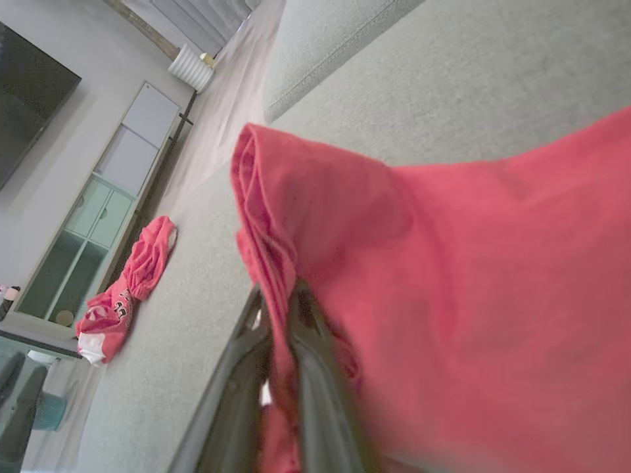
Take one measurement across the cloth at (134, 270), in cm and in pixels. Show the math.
True size ≈ 23.2 cm
Edges: (85, 358), (165, 216)
Apparent size = √((165 − 85)² + (358 − 216)²) = 163 px
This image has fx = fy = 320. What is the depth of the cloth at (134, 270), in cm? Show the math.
Distance from the camera = focal length × true size / apparent size = 320 × 23.2 / 163 = 45.5 cm
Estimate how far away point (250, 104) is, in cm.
184.0
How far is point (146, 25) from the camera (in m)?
2.967
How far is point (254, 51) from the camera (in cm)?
238.3
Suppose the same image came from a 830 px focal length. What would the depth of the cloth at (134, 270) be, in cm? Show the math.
Distance from the camera = focal length × true size / apparent size = 830 × 23.2 / 163 = 118.1 cm
